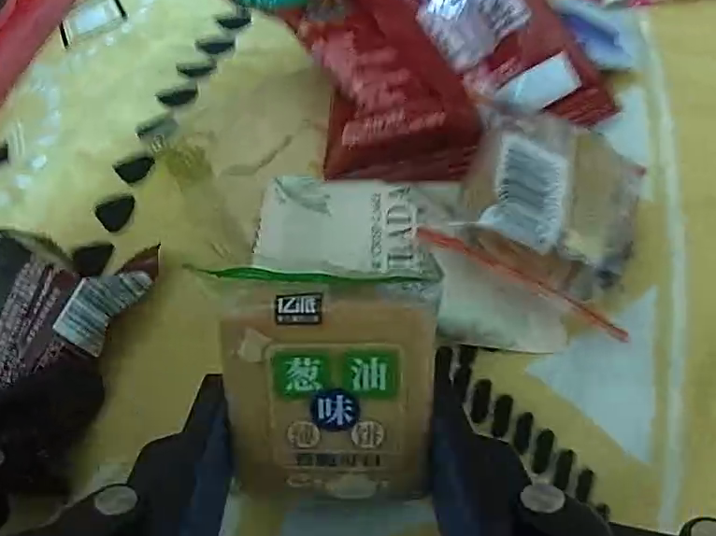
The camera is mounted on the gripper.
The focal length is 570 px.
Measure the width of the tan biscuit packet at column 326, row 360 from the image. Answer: 1.5 in.
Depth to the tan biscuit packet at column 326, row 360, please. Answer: 3.9 in.
